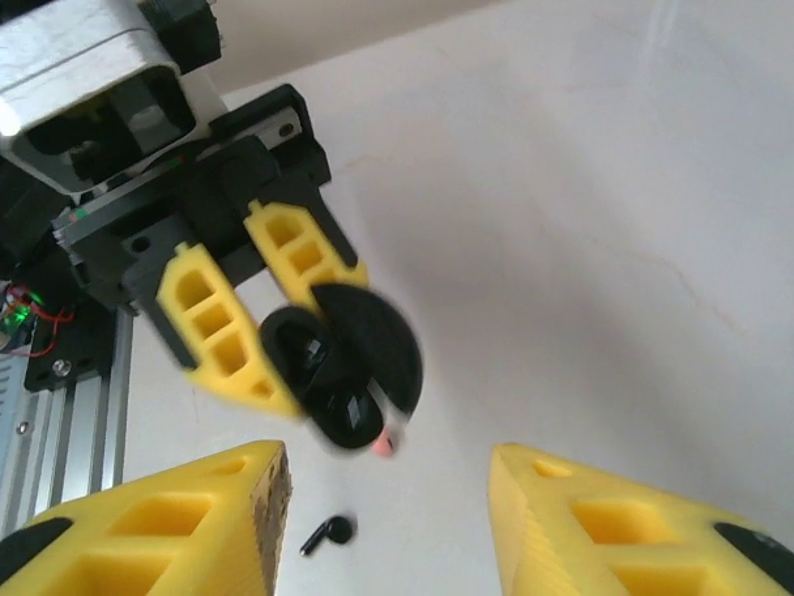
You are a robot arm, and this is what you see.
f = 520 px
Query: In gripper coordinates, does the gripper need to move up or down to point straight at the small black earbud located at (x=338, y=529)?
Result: down
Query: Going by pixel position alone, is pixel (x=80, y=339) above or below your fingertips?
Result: above
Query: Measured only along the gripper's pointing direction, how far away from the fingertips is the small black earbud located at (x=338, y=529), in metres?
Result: around 0.131m
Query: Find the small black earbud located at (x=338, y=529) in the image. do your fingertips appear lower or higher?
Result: higher
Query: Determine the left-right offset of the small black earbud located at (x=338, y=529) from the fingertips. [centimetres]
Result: 2.7cm left
